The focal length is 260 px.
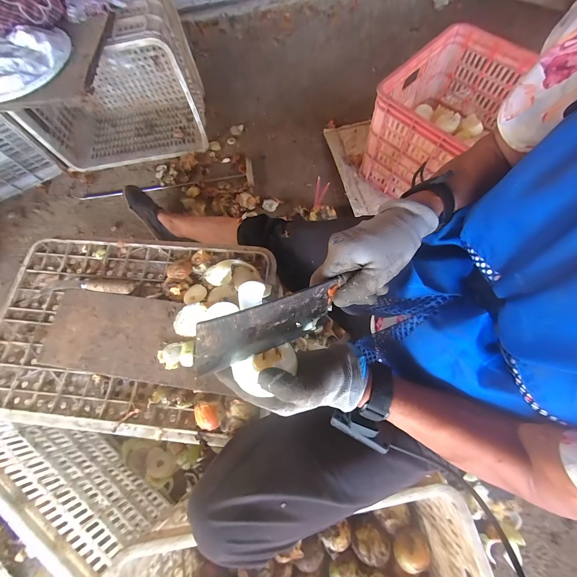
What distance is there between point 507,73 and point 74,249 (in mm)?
1080

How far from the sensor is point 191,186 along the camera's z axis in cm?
85.7

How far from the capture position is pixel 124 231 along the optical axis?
84.4cm

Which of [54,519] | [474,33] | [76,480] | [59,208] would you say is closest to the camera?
[54,519]

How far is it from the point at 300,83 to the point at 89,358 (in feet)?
3.705

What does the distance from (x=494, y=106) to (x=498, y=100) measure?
0.014 metres

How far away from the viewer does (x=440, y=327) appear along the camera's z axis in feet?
0.878

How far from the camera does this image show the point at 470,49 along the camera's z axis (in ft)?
2.102

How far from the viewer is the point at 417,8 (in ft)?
3.402

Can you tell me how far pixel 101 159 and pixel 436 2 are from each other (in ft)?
4.703

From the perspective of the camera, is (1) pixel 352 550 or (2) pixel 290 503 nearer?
(2) pixel 290 503

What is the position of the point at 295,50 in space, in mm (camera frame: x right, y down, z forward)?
(30, -1008, 1086)

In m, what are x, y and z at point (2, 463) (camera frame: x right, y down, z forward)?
(-0.484, 0.295, 0.434)

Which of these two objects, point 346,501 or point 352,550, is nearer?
point 346,501

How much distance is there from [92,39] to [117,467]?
39.52 inches

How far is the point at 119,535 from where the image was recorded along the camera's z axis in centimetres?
44.5

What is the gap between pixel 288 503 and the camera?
292 millimetres

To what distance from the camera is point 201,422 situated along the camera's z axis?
0.396 meters

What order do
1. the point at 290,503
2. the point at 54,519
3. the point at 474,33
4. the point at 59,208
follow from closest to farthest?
the point at 290,503, the point at 54,519, the point at 474,33, the point at 59,208

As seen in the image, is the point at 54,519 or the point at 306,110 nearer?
the point at 54,519

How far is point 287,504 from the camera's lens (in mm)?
291

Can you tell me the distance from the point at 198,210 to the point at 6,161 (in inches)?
24.14

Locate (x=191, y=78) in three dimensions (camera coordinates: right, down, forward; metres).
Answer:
(-0.318, -0.688, 0.840)
